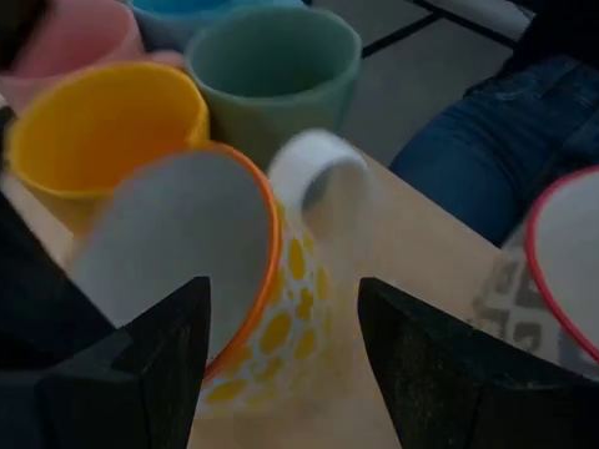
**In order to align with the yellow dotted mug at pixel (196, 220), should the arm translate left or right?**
My answer: left.

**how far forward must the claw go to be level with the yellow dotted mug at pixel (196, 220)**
Around 0.053 metres forward.

